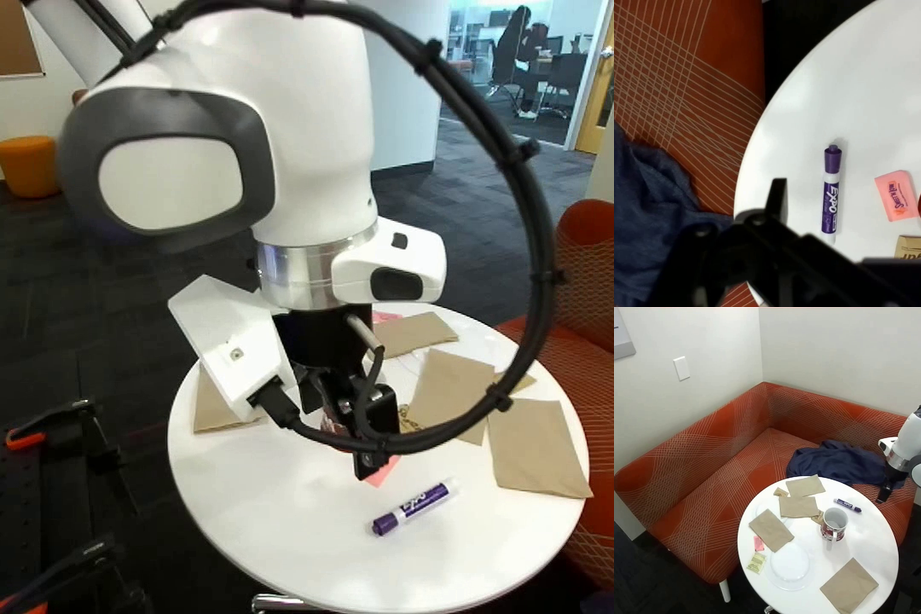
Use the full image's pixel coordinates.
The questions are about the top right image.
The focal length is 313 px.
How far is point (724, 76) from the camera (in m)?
0.573
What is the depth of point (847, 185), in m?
0.348
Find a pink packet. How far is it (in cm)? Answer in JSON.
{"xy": [897, 195], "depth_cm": 34.8}
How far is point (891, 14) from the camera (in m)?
0.269
